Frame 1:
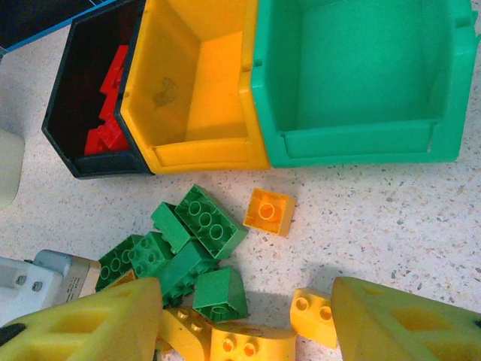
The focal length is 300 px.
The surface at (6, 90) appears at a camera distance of 0.558 metres.
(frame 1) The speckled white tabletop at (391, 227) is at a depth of 0.208 metres.
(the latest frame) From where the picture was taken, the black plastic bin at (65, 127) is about 0.320 metres away.
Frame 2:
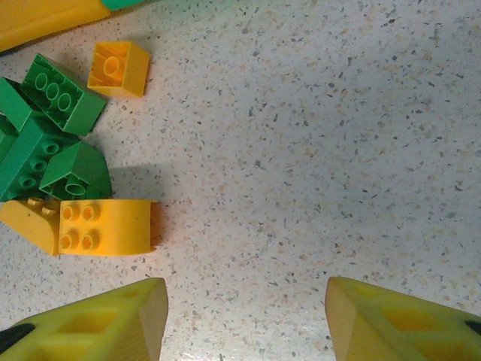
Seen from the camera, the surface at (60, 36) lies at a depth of 0.244 metres.
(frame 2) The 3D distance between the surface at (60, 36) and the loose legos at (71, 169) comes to 0.137 metres.
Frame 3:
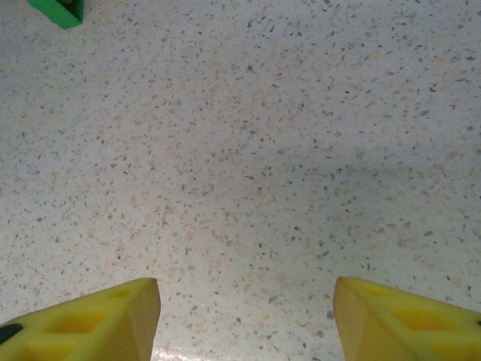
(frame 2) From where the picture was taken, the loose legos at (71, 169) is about 0.185 metres away.
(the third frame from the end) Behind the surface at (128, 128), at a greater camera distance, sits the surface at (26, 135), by 0.221 metres.
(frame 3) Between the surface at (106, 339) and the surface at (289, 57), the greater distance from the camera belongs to the surface at (289, 57).
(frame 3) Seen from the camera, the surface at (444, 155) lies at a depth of 0.138 metres.
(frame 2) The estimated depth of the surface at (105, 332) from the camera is 0.060 metres.
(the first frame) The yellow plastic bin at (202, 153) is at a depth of 0.249 metres.
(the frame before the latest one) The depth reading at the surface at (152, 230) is 0.195 metres.
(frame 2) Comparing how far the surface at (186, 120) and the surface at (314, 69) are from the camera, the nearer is the surface at (314, 69).
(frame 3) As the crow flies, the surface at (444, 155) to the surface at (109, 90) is 0.214 metres.
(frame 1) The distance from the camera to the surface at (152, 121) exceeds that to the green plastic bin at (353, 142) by 0.075 metres.
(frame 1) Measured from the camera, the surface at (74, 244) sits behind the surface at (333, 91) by 0.106 metres.
